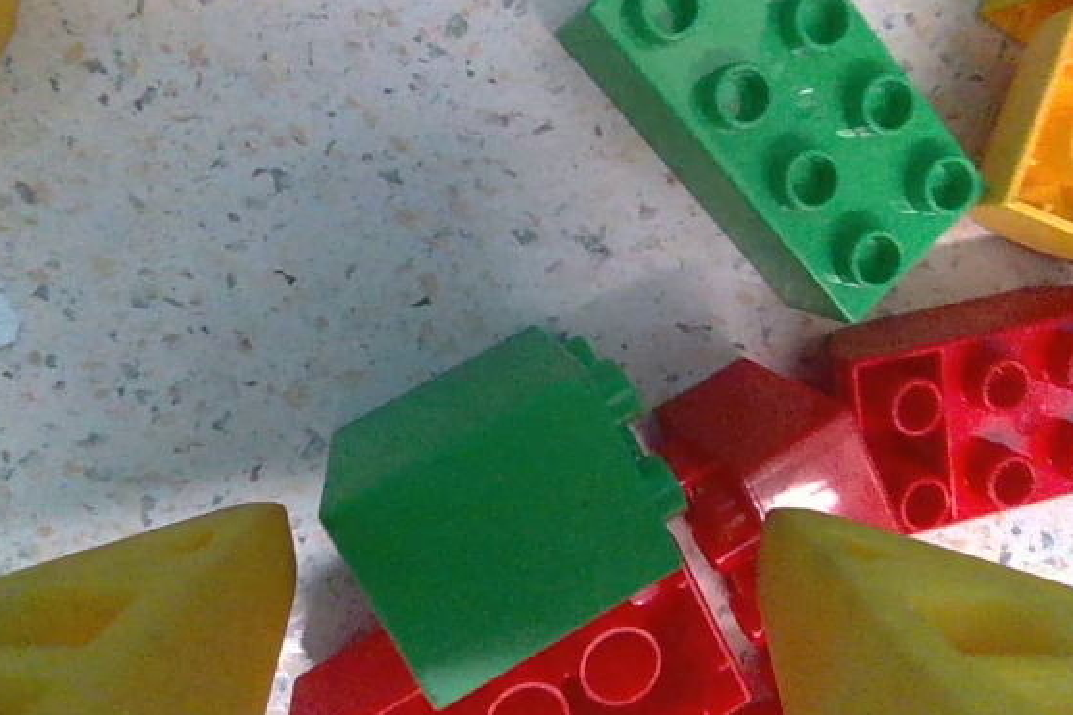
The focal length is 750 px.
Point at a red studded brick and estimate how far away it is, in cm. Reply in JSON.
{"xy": [997, 406], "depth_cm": 11.9}
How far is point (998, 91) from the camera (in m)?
0.14
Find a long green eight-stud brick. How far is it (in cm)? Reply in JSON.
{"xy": [772, 91], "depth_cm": 10.4}
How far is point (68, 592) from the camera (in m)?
0.07
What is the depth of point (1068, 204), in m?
0.12
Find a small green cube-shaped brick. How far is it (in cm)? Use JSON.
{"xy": [485, 516], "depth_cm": 9.5}
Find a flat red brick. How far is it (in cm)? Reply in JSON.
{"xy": [562, 685], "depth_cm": 11.2}
